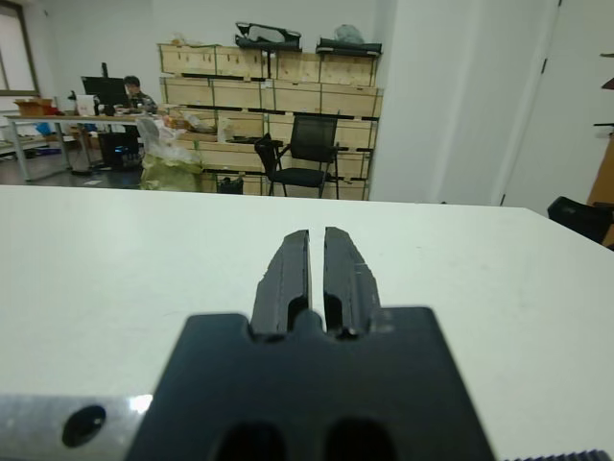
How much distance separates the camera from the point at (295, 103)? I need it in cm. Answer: 263.4
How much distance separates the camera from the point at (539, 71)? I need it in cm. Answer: 228.7
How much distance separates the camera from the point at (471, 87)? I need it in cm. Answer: 238.4
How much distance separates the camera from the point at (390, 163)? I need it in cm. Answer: 269.9
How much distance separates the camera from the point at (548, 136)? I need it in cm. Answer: 220.9
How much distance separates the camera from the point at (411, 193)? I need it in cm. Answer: 278.4
